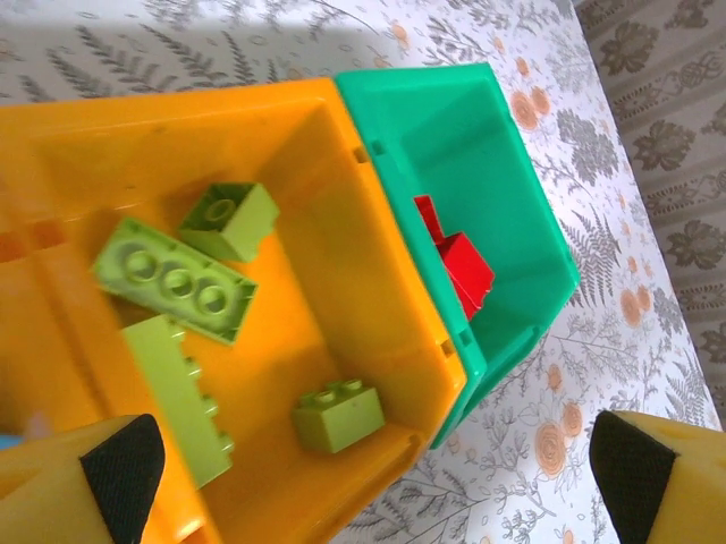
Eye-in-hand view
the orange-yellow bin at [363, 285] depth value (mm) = 197
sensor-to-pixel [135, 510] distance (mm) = 85
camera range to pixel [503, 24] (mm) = 437
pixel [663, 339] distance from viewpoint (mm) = 503
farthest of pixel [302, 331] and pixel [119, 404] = pixel [302, 331]
